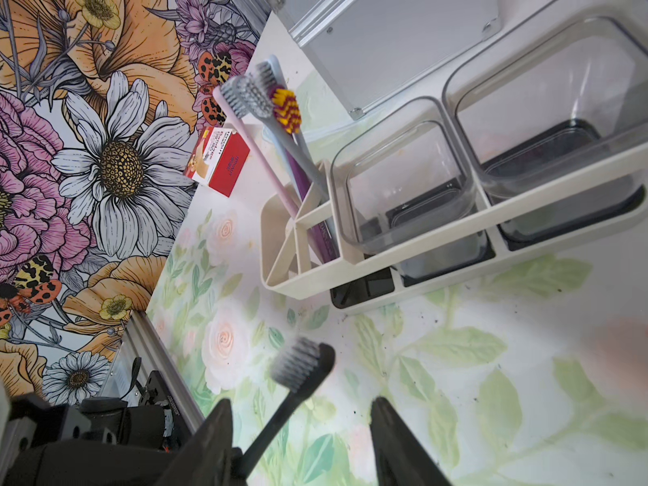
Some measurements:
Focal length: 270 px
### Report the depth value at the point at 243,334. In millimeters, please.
The camera is 366 mm from the point at 243,334.

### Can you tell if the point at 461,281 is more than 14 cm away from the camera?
Yes.

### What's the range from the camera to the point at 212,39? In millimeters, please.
The point at 212,39 sits about 598 mm away.

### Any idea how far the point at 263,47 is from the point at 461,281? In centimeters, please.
They're about 60.0 cm apart.

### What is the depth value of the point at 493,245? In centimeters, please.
Roughly 21.4 cm from the viewpoint.

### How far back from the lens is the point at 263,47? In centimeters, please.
58.8 cm.

